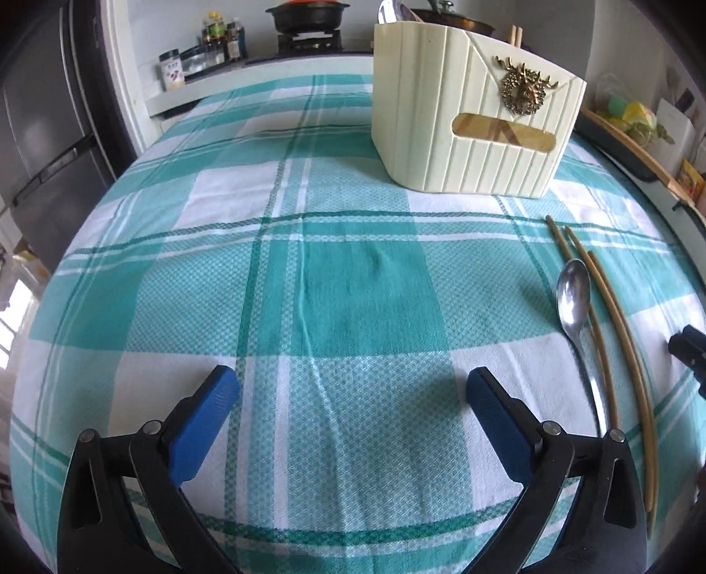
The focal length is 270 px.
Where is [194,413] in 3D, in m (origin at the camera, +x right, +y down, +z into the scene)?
(-0.050, 0.039, 0.071)

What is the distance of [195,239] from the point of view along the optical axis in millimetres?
163

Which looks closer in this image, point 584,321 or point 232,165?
point 584,321

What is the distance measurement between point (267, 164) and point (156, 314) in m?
0.160

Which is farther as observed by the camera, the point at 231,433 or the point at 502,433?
the point at 231,433

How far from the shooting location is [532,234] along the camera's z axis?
16.8 cm

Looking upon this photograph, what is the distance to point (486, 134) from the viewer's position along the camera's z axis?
0.488 feet

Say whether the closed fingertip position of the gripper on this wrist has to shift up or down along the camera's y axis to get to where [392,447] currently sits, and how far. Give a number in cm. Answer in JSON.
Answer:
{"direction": "down", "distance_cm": 2.6}

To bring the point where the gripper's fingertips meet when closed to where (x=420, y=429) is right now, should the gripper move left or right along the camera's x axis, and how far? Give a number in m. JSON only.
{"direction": "right", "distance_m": 0.029}

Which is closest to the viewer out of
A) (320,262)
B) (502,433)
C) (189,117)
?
(502,433)

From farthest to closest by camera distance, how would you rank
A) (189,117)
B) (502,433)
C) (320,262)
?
(189,117) → (320,262) → (502,433)

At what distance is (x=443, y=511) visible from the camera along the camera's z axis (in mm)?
77

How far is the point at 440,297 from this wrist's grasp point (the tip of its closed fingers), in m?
0.057

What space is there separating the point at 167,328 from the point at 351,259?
11.1 centimetres

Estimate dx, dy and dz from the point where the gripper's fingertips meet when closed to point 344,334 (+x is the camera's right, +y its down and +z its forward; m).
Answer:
(-0.003, -0.016, -0.006)

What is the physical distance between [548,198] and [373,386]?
239 mm

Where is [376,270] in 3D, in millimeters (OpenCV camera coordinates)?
(14, -12, 146)

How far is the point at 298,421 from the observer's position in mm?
101

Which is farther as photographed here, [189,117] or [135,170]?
[189,117]

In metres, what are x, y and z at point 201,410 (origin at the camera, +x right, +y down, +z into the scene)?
(-0.049, 0.039, 0.075)

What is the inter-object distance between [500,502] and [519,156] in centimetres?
22.1

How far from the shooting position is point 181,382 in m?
0.107

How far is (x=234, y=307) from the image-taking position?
132 mm

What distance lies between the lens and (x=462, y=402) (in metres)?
0.104

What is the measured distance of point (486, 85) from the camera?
0.384 ft

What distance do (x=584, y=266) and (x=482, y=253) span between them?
2.74 inches

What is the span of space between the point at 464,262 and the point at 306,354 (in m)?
0.103
